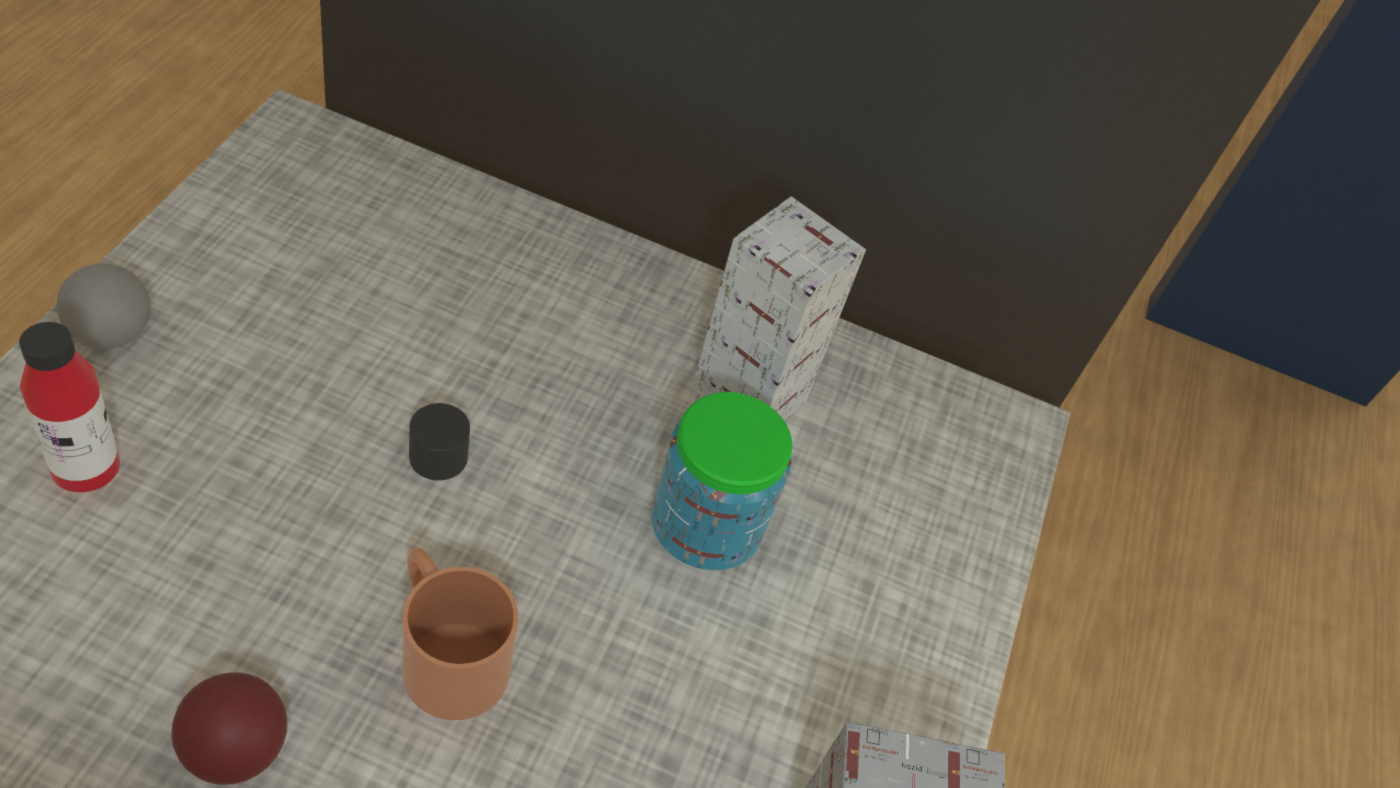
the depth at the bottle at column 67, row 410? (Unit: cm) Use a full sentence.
The bottle at column 67, row 410 appears at a camera distance of 84.9 cm.
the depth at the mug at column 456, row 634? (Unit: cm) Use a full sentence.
The mug at column 456, row 634 appears at a camera distance of 89.8 cm.
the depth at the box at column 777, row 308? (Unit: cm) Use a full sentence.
The box at column 777, row 308 appears at a camera distance of 94.3 cm.
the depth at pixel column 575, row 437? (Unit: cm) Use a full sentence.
Pixel column 575, row 437 appears at a camera distance of 102.4 cm.
